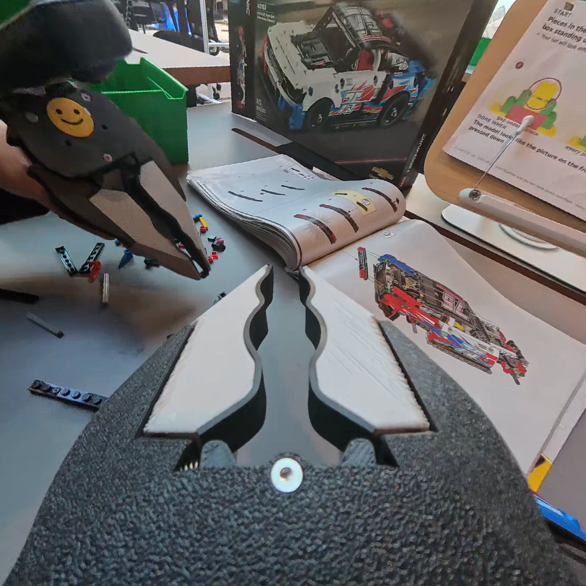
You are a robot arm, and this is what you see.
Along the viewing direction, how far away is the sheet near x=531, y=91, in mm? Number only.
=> 310
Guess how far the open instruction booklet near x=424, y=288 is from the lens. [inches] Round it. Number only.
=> 12
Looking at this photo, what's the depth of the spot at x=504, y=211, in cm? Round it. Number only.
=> 32
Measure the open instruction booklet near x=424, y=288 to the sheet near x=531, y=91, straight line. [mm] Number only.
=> 244
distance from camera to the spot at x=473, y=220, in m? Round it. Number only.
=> 0.44
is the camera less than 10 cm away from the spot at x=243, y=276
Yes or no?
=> no
